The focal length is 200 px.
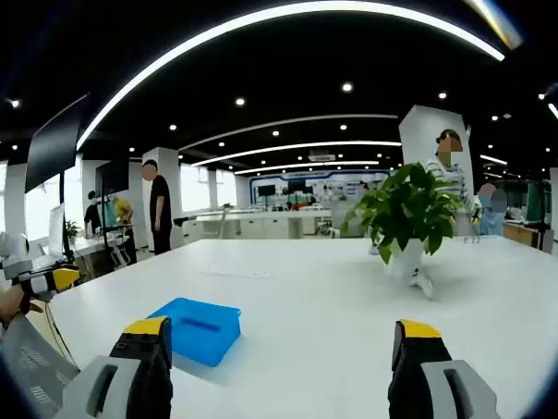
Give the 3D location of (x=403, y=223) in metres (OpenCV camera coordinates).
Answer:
(0.322, 0.029, 0.432)

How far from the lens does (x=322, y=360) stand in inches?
9.20

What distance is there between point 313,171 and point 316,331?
5057mm

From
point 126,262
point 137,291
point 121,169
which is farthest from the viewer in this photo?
point 126,262

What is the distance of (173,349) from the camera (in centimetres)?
24.3

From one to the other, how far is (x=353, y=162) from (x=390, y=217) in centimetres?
485.1

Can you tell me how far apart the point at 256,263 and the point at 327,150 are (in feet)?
15.579

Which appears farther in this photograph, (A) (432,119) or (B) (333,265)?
(A) (432,119)

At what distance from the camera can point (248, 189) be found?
5712 millimetres

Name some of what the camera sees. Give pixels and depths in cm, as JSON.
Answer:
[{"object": "plant", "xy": [410, 213], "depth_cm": 40.6}, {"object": "container", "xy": [198, 329], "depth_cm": 31.8}]

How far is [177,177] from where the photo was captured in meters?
4.183

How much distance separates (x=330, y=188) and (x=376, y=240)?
185.37 inches

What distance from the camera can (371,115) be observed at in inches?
125.40

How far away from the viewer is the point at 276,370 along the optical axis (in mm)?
220

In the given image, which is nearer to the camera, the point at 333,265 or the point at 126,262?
the point at 333,265

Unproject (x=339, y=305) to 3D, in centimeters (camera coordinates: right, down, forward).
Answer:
(14.2, 22.2, 40.0)

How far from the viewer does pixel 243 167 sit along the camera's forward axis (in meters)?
5.472

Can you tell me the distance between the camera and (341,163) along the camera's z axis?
4880 mm
